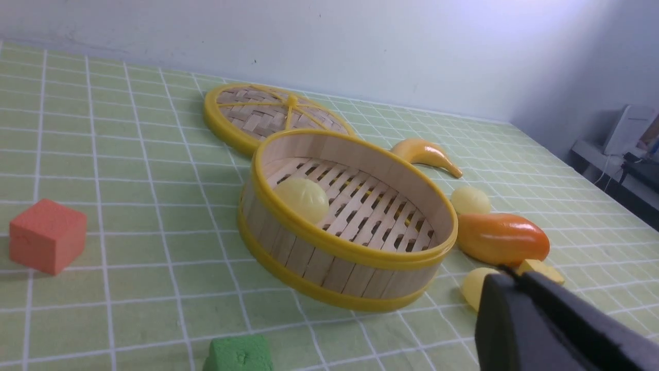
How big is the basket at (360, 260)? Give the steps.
True size ~ 19.2 cm
Edges: (247, 181), (441, 262)
Size in the image = sqrt((441 - 247)**2 + (262 - 181)**2) = 210 px
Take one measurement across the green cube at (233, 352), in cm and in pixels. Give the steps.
True size ~ 3.7 cm
Edges: (209, 352), (269, 352)
Size in the image = 269 - 209 = 60 px
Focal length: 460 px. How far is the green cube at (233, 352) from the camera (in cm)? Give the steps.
Depth = focal length * true size / size in the image = 460 * 3.7 / 60 = 28.4 cm
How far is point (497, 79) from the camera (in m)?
1.03
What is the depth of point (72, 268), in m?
0.34
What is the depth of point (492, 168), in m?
0.85
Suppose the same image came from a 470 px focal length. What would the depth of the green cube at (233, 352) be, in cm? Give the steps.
Depth = focal length * true size / size in the image = 470 * 3.7 / 60 = 29.0 cm
